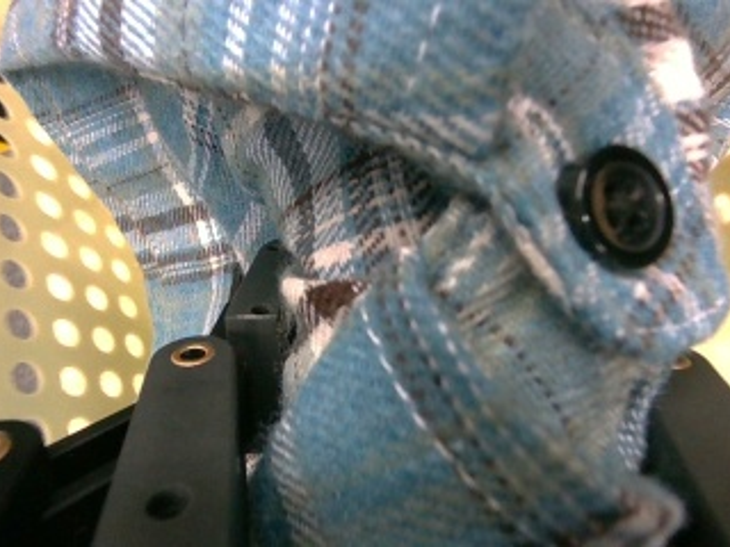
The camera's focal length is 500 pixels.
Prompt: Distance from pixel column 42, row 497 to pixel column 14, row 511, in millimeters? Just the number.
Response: 8

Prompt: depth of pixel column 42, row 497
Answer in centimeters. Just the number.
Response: 6.4

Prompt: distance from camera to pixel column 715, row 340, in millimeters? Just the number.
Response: 158

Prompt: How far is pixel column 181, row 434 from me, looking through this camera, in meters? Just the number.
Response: 0.063

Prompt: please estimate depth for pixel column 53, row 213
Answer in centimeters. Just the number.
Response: 15.9

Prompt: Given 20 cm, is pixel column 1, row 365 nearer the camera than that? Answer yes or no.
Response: Yes

